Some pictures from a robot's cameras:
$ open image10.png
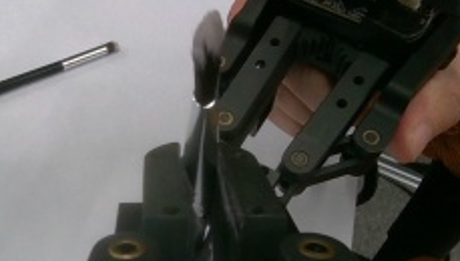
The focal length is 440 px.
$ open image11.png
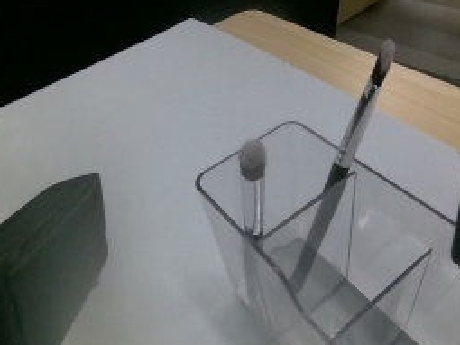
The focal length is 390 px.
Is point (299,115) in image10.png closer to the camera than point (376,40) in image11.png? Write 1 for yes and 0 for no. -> 1
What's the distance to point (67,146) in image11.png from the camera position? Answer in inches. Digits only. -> 15.1
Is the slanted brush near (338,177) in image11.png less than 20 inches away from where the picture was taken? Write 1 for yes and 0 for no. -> 1
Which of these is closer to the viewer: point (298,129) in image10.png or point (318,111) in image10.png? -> point (318,111) in image10.png
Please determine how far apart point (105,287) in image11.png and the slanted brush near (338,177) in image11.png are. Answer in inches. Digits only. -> 7.0
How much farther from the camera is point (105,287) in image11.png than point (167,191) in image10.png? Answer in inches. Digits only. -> 7.2
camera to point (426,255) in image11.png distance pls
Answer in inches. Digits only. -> 6.0
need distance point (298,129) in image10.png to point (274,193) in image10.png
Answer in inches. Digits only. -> 5.2
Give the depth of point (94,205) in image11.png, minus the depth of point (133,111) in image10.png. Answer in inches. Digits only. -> -8.5
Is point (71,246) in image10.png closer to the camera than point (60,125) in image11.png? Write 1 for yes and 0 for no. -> 1
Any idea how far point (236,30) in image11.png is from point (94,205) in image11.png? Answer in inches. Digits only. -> 19.8
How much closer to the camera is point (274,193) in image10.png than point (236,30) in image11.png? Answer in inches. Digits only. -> 18.1
